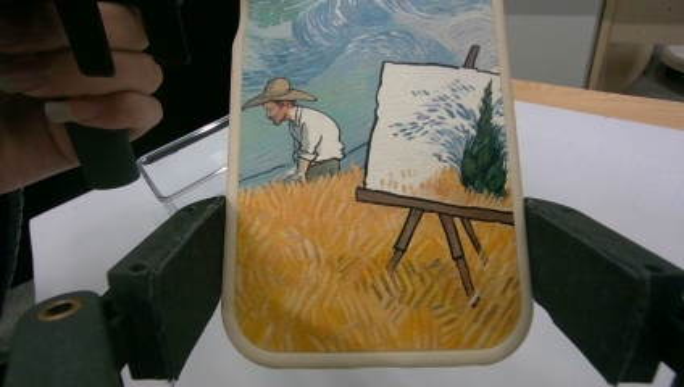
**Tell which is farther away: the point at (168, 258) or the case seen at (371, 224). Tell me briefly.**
The case seen at (371, 224).

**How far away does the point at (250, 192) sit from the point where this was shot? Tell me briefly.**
About 85mm.

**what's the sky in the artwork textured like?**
swirly brushstrokes

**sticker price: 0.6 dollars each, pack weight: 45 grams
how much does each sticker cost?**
each sticker costs 0.6 dollars.

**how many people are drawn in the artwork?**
just one

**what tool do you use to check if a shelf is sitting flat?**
a spirit level

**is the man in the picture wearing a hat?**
yes, he's got a wide-brimmed hat on.

